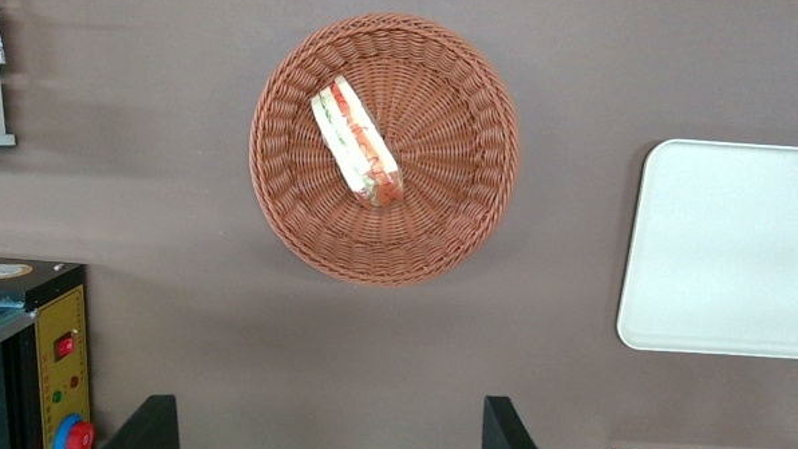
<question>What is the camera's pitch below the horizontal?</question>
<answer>79 degrees.</answer>
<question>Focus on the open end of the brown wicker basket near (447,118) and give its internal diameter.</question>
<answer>276 mm.</answer>
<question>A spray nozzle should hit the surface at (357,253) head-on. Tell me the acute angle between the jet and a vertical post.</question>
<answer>52 degrees.</answer>
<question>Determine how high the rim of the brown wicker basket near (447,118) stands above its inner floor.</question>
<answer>46 mm.</answer>
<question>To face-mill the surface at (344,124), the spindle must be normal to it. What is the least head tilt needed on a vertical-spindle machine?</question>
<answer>41 degrees.</answer>
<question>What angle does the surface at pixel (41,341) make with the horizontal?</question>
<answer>88 degrees.</answer>
